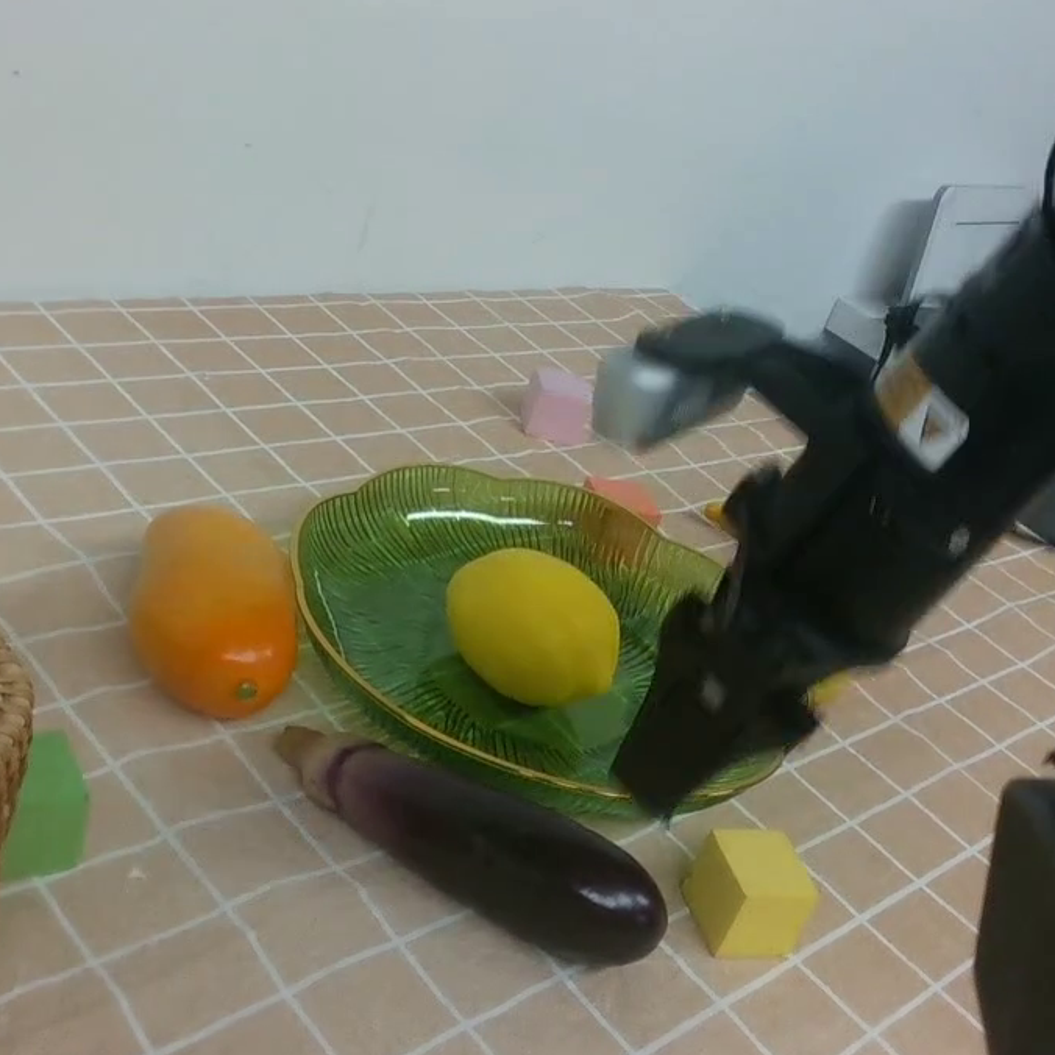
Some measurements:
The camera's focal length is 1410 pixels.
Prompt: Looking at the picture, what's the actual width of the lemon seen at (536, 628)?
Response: 8.0 centimeters

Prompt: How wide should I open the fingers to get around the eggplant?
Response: 4.0 centimeters

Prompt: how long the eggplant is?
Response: 17.7 centimeters

